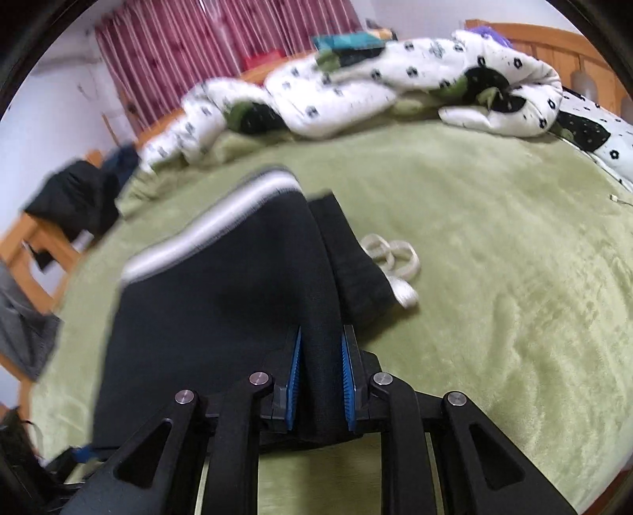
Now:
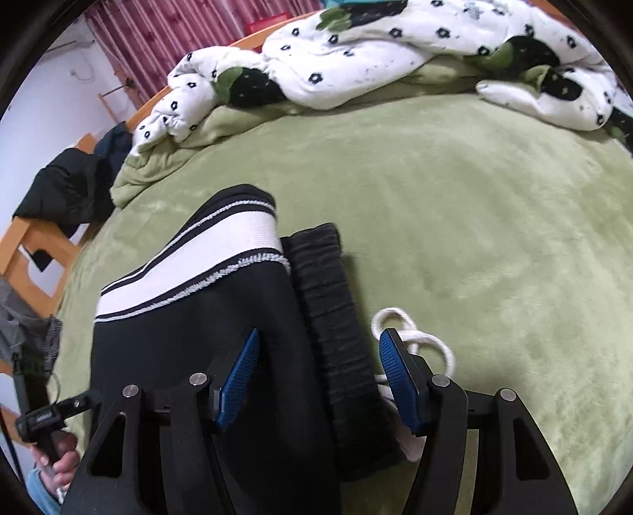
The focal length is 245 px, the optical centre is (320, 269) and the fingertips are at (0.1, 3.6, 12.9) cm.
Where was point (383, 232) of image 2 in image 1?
[367, 208]
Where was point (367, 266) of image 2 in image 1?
[356, 225]
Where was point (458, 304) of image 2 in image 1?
[418, 239]
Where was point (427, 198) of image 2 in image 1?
[397, 189]
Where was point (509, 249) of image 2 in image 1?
[453, 207]
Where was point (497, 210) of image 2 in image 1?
[447, 190]
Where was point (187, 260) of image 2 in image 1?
[227, 210]
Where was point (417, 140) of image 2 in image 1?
[392, 155]
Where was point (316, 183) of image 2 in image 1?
[315, 184]
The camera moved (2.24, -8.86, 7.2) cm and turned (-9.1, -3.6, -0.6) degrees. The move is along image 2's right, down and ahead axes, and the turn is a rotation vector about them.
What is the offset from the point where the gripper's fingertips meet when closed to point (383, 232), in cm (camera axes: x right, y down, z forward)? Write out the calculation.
In image 1: (367, 208)
Lens distortion: small
With the camera's turn undone = (367, 208) rotated by (9.1, 3.6, 0.6) degrees = (387, 164)
Shift in y = 164 − 232 = -68 px
Pixels from centre = 164 − 269 = -105 px
Depth = (focal length × move down − pixels from centre × move ahead) ÷ shift = (245 × (-8.86) − (-105) × 7.2) ÷ (-68) = (-2170.7 − (-756)) ÷ (-68) = -1414.7 ÷ (-68) = 20.8 cm
Right of the camera ≈ 5.5 cm
Down from the camera ≈ -3.2 cm
From the fingertips = (right, down, depth) − fingertips = (5.5, -3.2, 20.8) − (0.1, 3.6, 12.9) = (5.4, -6.8, 7.9) cm
Would closing now pinch that exact spot? no
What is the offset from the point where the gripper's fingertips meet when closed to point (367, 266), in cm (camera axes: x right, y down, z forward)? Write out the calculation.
In image 1: (356, 225)
Lens distortion: small
With the camera's turn undone = (356, 225) rotated by (9.1, 3.6, 0.6) degrees = (375, 183)
Shift in y = 183 − 266 = -83 px
Pixels from centre = 183 − 269 = -86 px
Depth = (focal length × move down − pixels from centre × move ahead) ÷ shift = (245 × (-8.86) − (-86) × 7.2) ÷ (-83) = (-2170.7 − (-619.2)) ÷ (-83) = -1551.5 ÷ (-83) = 18.7 cm
Right of the camera = (x − centre x) × depth ÷ focal length = (367 − 320) × 18.7 ÷ 245 = 3.6 cm
Down from the camera = (y − centre y) × depth ÷ focal length = (266 − 269) × 18.7 ÷ 245 = -0.2 cm
From the fingertips = (right, down, depth) − fingertips = (3.6, -0.2, 18.7) − (0.1, 3.6, 12.9) = (3.5, -3.8, 5.8) cm
Would closing now pinch that exact spot? no
